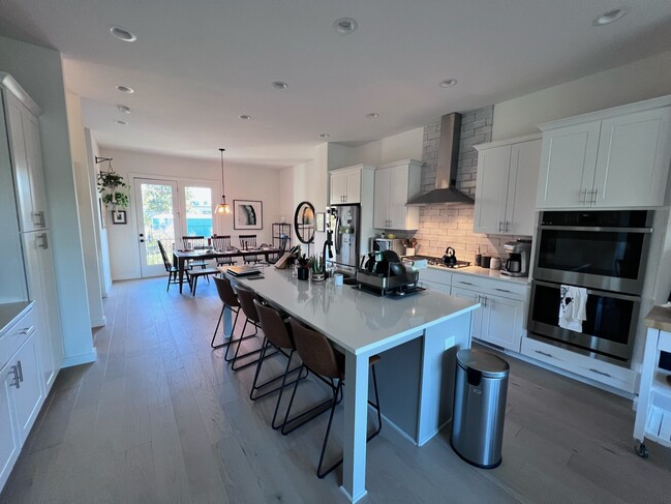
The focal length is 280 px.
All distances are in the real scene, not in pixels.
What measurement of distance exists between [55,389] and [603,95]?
5.41 metres

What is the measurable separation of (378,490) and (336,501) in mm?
236

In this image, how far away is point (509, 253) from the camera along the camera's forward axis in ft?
10.0

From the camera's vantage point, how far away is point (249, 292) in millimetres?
2192

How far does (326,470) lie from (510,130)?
3683 mm

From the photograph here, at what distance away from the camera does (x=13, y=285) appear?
189cm

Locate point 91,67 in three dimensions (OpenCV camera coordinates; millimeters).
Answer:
(-2240, -1688, 2526)

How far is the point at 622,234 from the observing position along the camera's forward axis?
2.16m

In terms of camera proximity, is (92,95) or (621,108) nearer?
(621,108)

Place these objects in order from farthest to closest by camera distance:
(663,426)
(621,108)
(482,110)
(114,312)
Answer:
(114,312)
(482,110)
(621,108)
(663,426)

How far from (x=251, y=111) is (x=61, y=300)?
9.25 ft

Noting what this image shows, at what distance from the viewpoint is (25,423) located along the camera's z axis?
1682 millimetres

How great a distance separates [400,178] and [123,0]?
10.9 ft

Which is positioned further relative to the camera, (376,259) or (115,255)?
(115,255)

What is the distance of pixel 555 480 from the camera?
5.08ft

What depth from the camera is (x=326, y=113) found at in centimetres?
352

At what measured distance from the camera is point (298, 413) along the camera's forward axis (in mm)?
2050

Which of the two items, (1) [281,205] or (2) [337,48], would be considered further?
(1) [281,205]

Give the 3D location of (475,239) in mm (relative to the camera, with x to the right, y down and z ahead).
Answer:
(1791, -160, 3549)

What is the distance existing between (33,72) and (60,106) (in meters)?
0.26

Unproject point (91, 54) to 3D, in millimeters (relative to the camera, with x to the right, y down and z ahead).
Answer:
(-2038, -1648, 2298)

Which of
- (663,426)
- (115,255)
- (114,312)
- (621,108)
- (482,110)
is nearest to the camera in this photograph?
(663,426)

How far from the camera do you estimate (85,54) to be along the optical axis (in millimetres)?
2299
